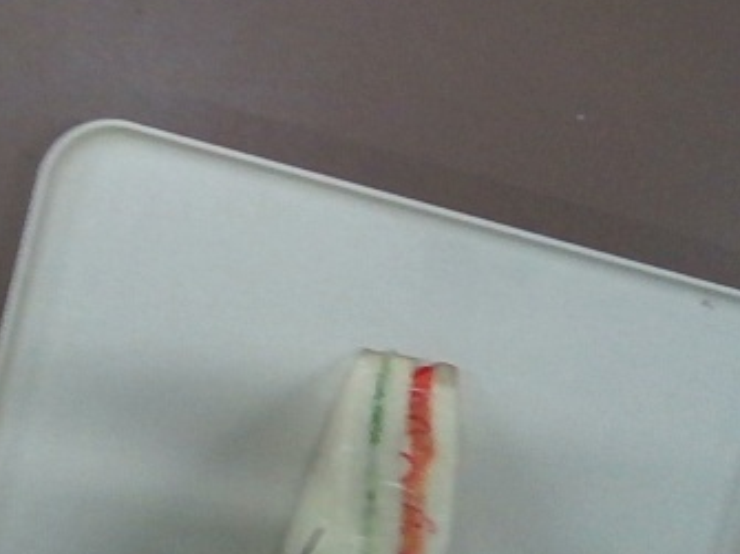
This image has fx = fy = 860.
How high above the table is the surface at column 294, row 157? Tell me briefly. Its height is 0.0 inches.
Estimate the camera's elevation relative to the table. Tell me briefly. The camera is at 16.1 inches.
